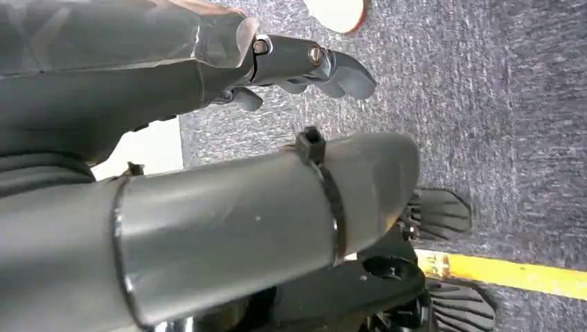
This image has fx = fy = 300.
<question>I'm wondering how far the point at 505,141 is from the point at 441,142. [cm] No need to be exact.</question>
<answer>10 cm</answer>
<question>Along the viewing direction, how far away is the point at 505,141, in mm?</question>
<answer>496 mm</answer>
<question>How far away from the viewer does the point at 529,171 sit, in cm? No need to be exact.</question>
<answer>48 cm</answer>
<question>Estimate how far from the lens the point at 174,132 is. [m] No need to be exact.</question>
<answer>1.24 m</answer>
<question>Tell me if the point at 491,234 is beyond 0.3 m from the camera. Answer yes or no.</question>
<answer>Yes</answer>
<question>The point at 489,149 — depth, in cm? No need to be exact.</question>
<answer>51 cm</answer>
